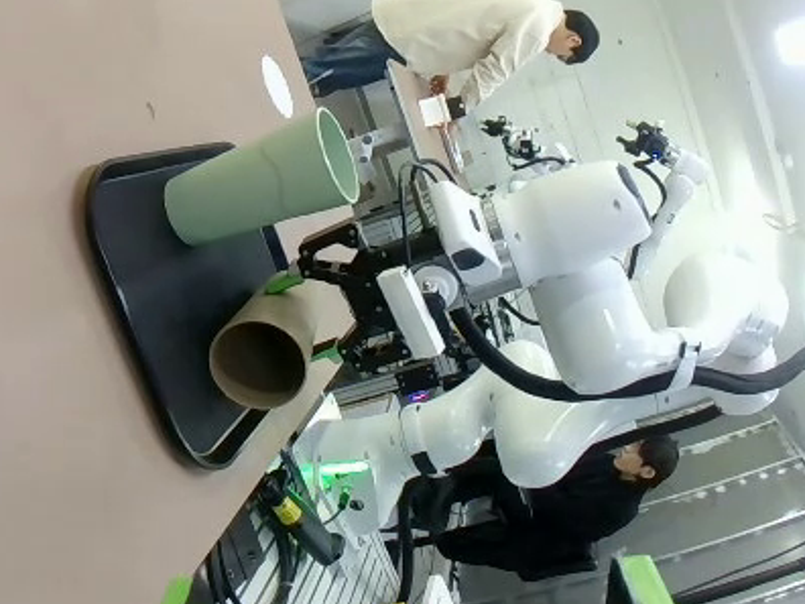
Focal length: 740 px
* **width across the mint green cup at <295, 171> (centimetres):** 7
